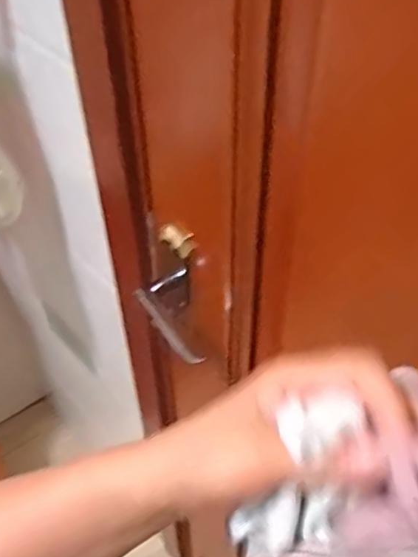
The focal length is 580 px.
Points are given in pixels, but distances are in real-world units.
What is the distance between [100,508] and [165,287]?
0.377 m

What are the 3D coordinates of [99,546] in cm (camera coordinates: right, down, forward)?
(-6.0, 14.7, 29.5)

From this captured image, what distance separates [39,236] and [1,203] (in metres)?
0.395

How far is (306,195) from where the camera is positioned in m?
0.453

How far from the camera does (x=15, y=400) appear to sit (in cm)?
147.2

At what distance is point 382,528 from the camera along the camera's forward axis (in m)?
0.250

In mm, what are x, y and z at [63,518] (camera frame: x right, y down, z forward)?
(-78, 130, 295)

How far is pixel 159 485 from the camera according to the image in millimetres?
277

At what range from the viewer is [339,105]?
41.3 centimetres

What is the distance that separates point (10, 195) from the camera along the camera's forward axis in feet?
2.528

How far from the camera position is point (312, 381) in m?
0.264

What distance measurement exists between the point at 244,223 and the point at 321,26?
0.523 ft

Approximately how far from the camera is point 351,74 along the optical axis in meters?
0.401

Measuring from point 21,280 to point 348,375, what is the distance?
112.4cm

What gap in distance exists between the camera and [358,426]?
0.809 feet

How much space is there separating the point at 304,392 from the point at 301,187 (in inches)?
8.83

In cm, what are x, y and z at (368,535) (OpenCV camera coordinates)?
(7.5, 12.1, 25.3)
